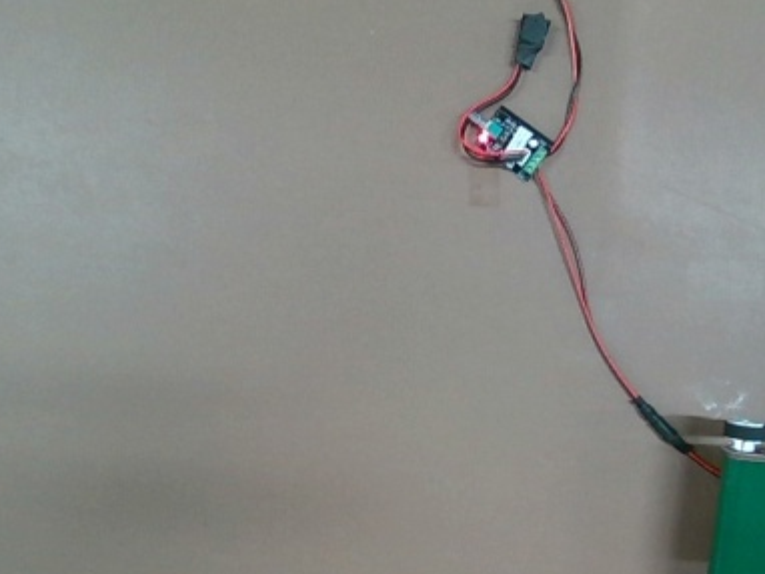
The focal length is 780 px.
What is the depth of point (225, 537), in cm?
61.7
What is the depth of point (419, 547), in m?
0.621
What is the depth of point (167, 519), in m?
0.614
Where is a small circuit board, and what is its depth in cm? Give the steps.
Pixel: (513, 135)
Edge pixels: (487, 122), (539, 163)
Apparent span = sqrt((539 - 487)^2 + (163 - 122)^2) = 66 px
Real span ≈ 4.9 cm
Distance = focal length * real span / apparent span = 780 * 4.9 / 66 = 57.9 cm
